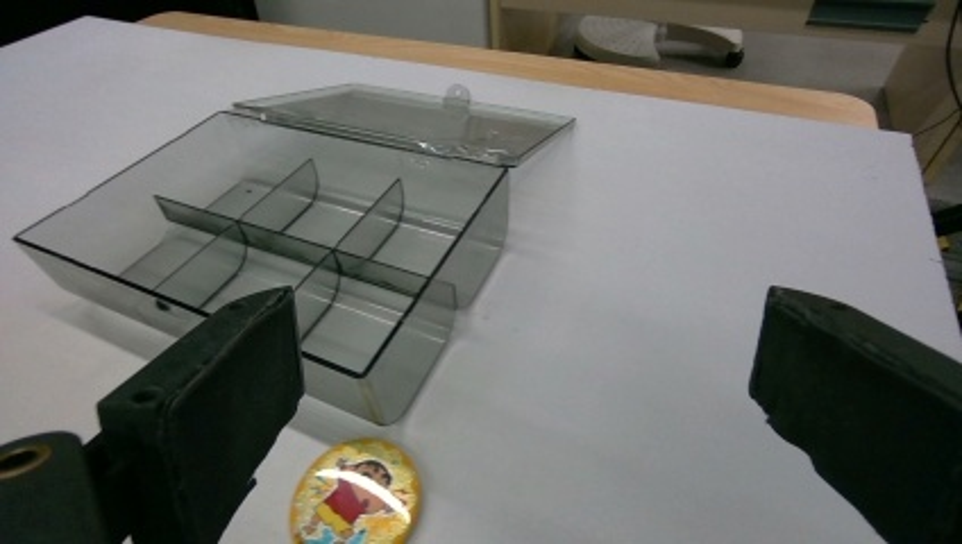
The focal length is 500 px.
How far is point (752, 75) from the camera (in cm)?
169.1
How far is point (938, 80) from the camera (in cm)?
134.1
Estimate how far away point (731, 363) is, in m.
0.20
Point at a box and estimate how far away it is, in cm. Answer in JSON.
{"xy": [330, 191], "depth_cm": 29.0}
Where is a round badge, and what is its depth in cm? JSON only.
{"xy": [355, 504], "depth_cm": 16.4}
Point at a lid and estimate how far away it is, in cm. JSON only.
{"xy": [450, 128], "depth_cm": 33.4}
